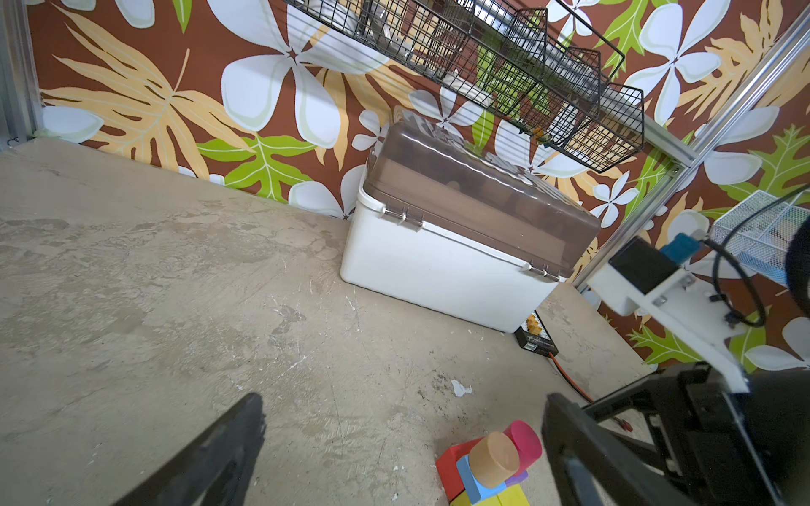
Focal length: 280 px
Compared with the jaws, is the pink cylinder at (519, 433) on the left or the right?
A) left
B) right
B
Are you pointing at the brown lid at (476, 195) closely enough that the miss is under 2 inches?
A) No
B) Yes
A
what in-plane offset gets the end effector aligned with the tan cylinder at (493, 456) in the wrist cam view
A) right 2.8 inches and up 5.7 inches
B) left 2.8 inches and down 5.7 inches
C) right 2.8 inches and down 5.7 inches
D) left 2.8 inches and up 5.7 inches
C
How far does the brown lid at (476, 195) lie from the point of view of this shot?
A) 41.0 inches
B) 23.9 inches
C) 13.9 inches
C
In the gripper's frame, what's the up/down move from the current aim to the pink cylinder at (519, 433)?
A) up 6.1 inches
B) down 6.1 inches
B
